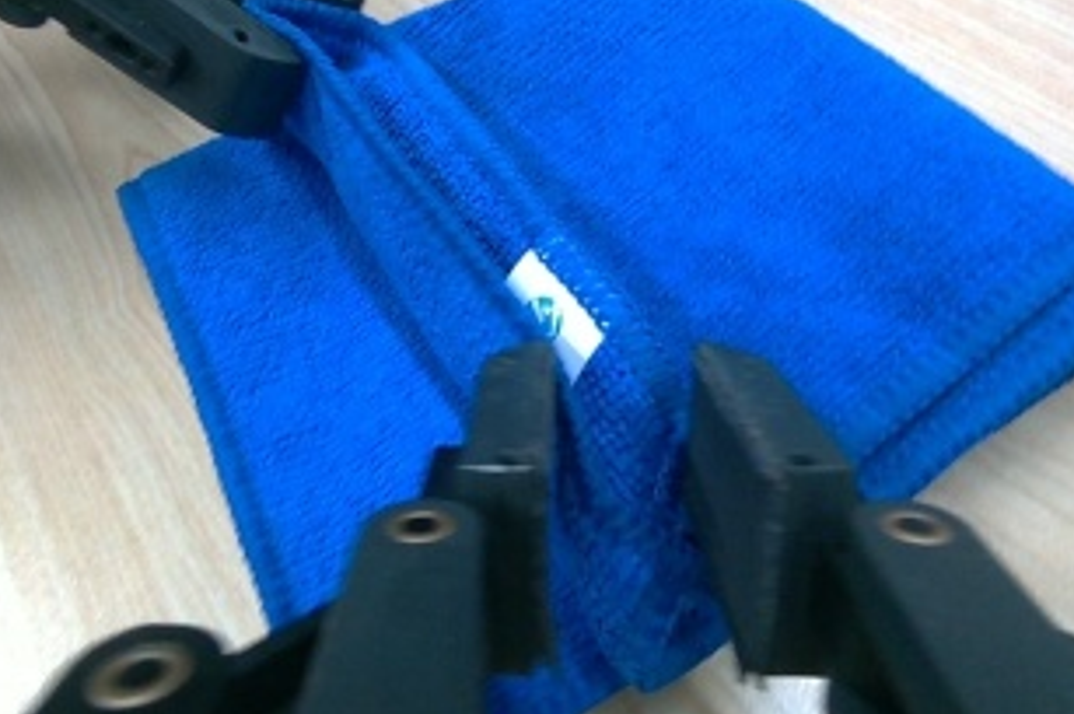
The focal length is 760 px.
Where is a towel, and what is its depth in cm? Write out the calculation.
Location: (792, 162)
Edges: (231, 517), (856, 40)
Size in the image = √((856 − 231)² + (517 − 40)²) = 786 px
Actual size ≈ 14.7 cm
Depth = focal length × actual size / size in the image = 760 × 14.7 / 786 = 14.2 cm
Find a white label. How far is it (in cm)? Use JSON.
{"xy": [550, 313], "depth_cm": 10.2}
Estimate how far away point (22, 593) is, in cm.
14.0
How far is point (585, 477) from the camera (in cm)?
9.7
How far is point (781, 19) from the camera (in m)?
0.16
